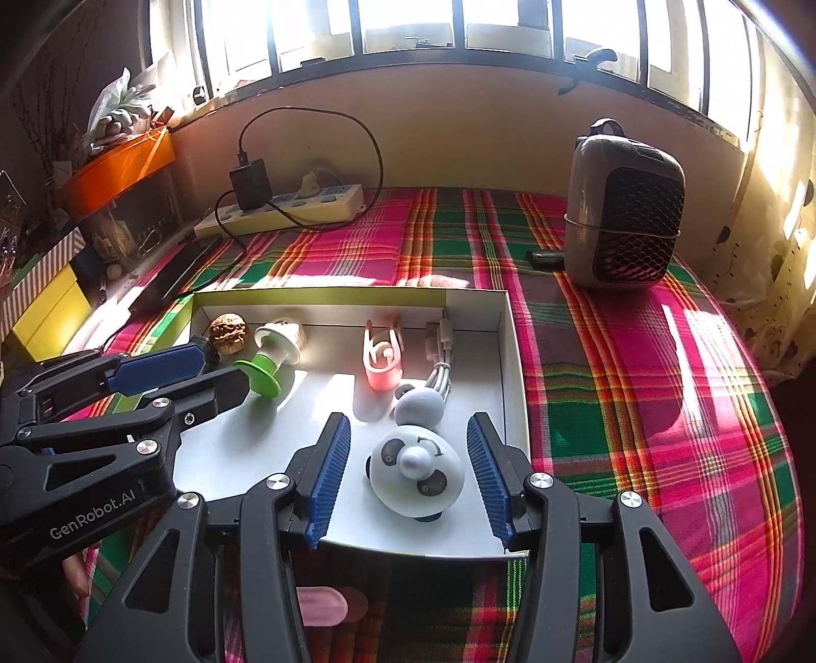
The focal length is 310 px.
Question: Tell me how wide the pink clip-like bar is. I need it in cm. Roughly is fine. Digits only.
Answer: 2

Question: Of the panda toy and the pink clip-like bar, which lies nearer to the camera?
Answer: panda toy

